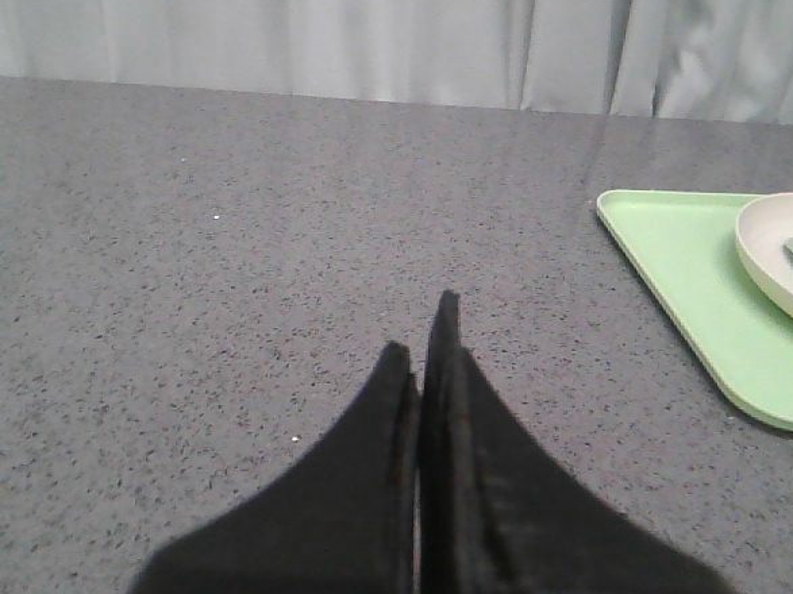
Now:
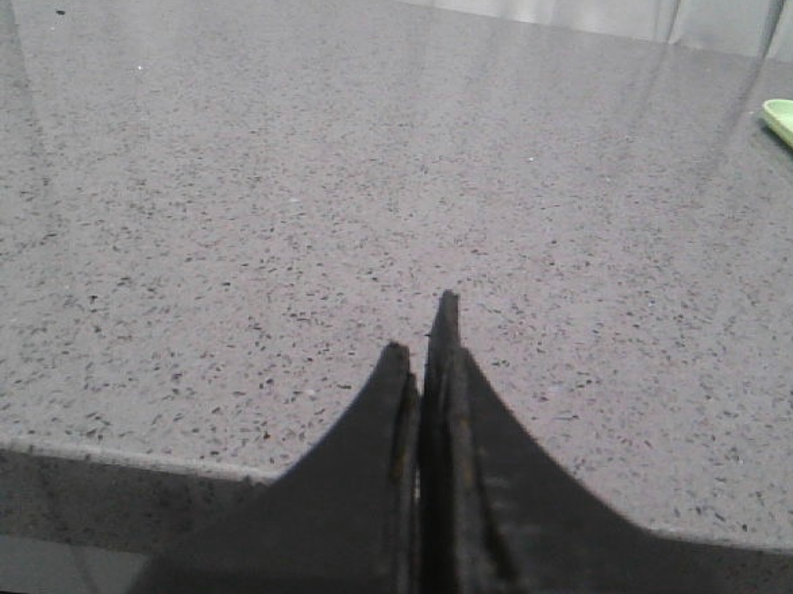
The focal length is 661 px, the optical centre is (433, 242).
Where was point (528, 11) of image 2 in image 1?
[385, 90]
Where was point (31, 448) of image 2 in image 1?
out of view
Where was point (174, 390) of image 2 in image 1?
out of view
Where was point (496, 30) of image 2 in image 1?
[354, 119]
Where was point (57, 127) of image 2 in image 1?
out of view
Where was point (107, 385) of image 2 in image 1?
out of view
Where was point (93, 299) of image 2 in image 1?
out of view
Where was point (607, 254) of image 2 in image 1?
hidden
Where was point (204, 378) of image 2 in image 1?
out of view
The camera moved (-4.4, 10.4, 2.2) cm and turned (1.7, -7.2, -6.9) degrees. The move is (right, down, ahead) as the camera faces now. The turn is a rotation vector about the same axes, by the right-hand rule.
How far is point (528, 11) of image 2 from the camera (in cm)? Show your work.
Same point in image 1: (385, 90)
Lens distortion: small
Without the rotation = (385, 90) rotated by (-1.7, 7.2, 6.9) degrees = (485, 111)
Parallax in y = 111 − 11 = 100 px
Pixels from centre = 111 − 242 = -131 px
Depth = (focal length × move down − pixels from centre × move ahead) ÷ parallax = (661 × 10.4 − (-131) × 2.2) ÷ 100 = (6874.4 − (-288.2)) ÷ 100 = 7162.6 ÷ 100 = 71.6 cm
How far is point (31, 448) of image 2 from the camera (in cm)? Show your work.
Same point in image 1: out of view, so can't triangulate
Estimated depth ≈ 16.9 cm
